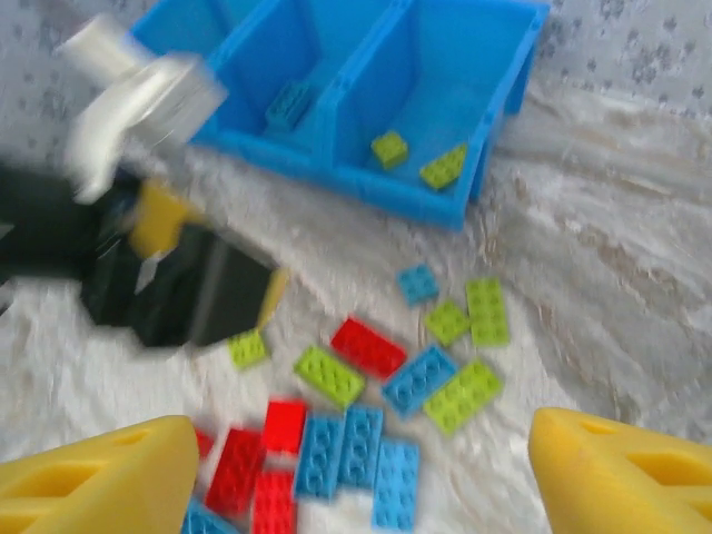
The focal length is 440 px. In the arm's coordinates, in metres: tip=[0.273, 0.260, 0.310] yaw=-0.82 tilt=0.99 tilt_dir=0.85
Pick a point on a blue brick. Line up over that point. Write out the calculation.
Blue brick: pixel (426, 373)
Where the gripper would land: (415, 498)
Gap right in the picture ≈ 0.017 m
Gap up in the picture ≈ 0.093 m
Picture right, in the arm's axes = (cos(yaw), sin(yaw)) = (cos(-0.82), sin(-0.82)) = (0.682, -0.731)
Picture up, in the arm's axes = (-sin(yaw), cos(yaw)) = (0.731, 0.682)
Move = gap right × picture right + gap up × picture up = 0.017 × (0.682, -0.731) + 0.093 × (0.731, 0.682) = (0.080, 0.051) m
New position = tip + move = (0.273, 0.260) + (0.080, 0.051) = (0.353, 0.311) m
Length of the move = √(0.080² + 0.051²) = 0.095 m
Already lined up (within 0.02 m)? 0.095 ≥ 0.02, so no
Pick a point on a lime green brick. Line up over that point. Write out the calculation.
Lime green brick: pixel (485, 299)
Where the gripper would land: (415, 498)
Gap right in the picture ≈ 0.079 m
Gap up in the picture ≈ 0.163 m
Picture right, in the arm's axes = (cos(yaw), sin(yaw)) = (cos(-0.82), sin(-0.82)) = (0.682, -0.731)
Picture up, in the arm's axes = (-sin(yaw), cos(yaw)) = (0.731, 0.682)
Move = gap right × picture right + gap up × picture up = 0.079 × (0.682, -0.731) + 0.163 × (0.731, 0.682) = (0.173, 0.053) m
New position = tip + move = (0.273, 0.260) + (0.173, 0.053) = (0.446, 0.313) m
Length of the move = √(0.173² + 0.053²) = 0.181 m
Already lined up (within 0.02 m)? 0.181 ≥ 0.02, so no
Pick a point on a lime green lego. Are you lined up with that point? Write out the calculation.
Lime green lego: pixel (323, 372)
Where the gripper would land: (415, 498)
Gap right in the picture ≈ -0.074 m
Gap up in the picture ≈ 0.103 m
Picture right, in the arm's axes = (cos(yaw), sin(yaw)) = (cos(-0.82), sin(-0.82)) = (0.682, -0.731)
Picture up, in the arm's axes = (-sin(yaw), cos(yaw)) = (0.731, 0.682)
Move = gap right × picture right + gap up × picture up = -0.074 × (0.682, -0.731) + 0.103 × (0.731, 0.682) = (0.025, 0.124) m
New position = tip + move = (0.273, 0.260) + (0.025, 0.124) = (0.298, 0.384) m
Length of the move = √(0.025² + 0.124²) = 0.126 m
Lined up (within 0.02 m)? 0.126 ≥ 0.02, so no
